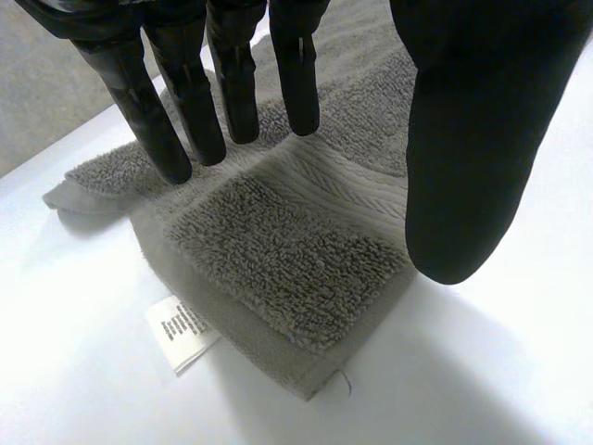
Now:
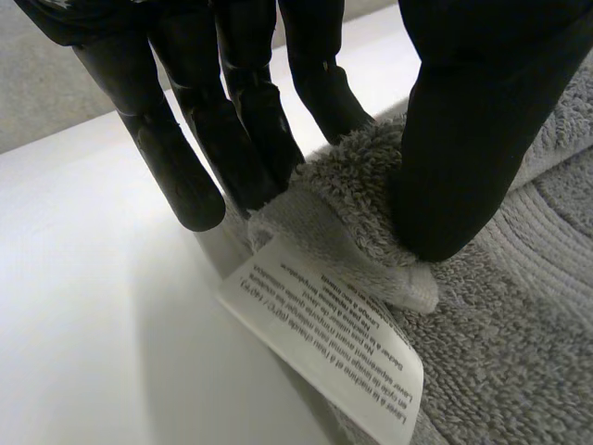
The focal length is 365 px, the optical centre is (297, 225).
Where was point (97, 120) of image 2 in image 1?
[89, 123]
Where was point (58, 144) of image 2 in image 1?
[61, 146]
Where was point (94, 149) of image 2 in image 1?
[88, 143]
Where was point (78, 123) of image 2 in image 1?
[75, 128]
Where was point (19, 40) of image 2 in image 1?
[14, 67]
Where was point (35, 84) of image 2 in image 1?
[34, 102]
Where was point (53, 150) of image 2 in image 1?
[57, 151]
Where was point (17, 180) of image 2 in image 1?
[34, 177]
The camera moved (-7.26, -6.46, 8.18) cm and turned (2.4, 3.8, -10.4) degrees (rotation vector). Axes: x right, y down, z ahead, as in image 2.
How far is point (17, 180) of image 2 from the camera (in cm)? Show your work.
Match in image 1: (34, 177)
Lens distortion: small
With the camera's turn undone = (34, 177) rotated by (-2.4, -3.8, 10.4) degrees = (10, 139)
Shift in y = 139 - 180 = -41 px
Pixels from centre = 139 - 225 = -86 px
Depth = (focal length * move down - pixels from centre * move ahead) / shift = (365 * (-6.46) - (-86) * 8.18) / (-41) = (-2357.9 - (-703.48)) / (-41) = -1654.42 / (-41) = 40.4 cm
